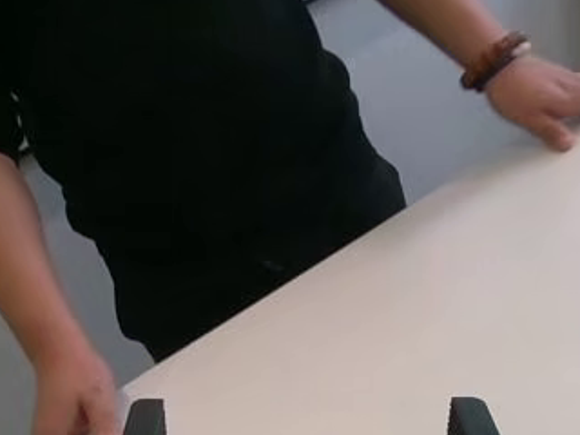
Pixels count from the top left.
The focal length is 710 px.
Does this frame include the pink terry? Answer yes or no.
No.
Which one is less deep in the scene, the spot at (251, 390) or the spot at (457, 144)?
spot at (251, 390)
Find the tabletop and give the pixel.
(506, 323)
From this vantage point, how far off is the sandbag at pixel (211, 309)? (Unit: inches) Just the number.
No sandbag in view.
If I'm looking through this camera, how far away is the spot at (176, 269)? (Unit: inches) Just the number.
32.9
